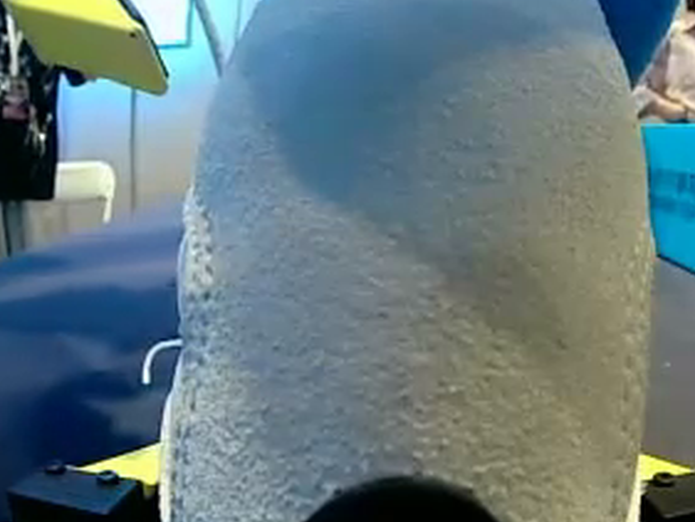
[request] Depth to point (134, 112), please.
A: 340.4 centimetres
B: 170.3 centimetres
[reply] B
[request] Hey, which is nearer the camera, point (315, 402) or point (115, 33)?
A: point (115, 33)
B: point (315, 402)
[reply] B
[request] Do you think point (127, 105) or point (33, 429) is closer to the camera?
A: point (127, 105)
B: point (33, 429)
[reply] B
